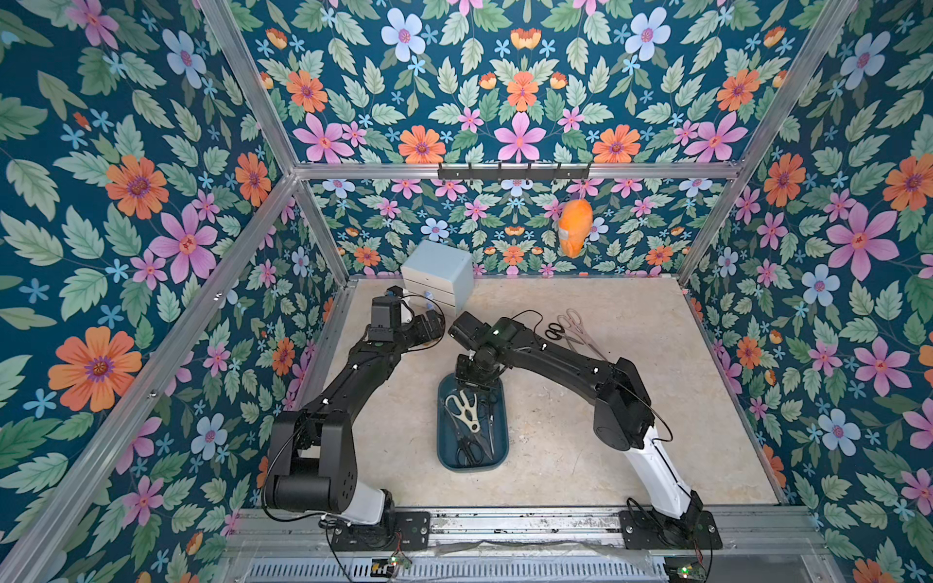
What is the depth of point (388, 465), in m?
0.846
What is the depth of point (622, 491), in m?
0.809
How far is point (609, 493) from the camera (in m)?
0.805
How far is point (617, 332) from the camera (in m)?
1.091
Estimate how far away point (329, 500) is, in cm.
43.7
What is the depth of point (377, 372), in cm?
61.0
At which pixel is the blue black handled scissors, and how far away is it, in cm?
(464, 453), 84.6 cm
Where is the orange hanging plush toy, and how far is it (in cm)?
(575, 228), 98.8 cm
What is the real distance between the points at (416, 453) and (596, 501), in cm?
42.7
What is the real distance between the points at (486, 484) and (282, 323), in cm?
67.4
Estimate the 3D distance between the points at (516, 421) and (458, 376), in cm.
23.8
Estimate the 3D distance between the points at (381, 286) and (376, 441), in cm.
52.8
